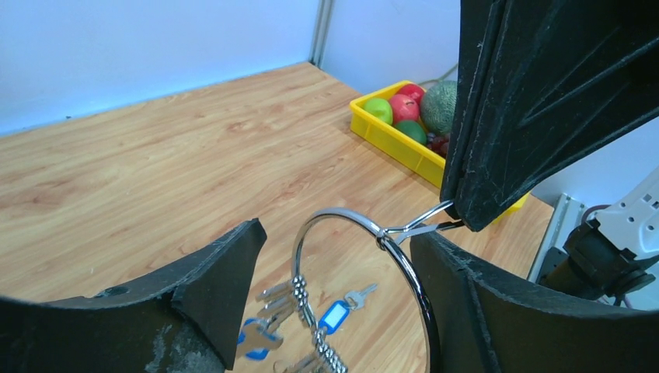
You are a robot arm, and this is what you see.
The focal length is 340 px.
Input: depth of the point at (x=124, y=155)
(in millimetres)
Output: 516 mm from the camera.
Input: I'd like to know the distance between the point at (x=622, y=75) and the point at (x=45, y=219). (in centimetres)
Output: About 55 cm, straight-line.
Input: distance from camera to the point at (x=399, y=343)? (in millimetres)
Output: Maybe 399 mm.
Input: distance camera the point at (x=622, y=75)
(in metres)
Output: Around 0.10 m.
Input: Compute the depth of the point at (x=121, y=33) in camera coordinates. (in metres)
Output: It's about 0.56 m away.
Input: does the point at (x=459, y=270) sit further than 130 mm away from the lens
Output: no
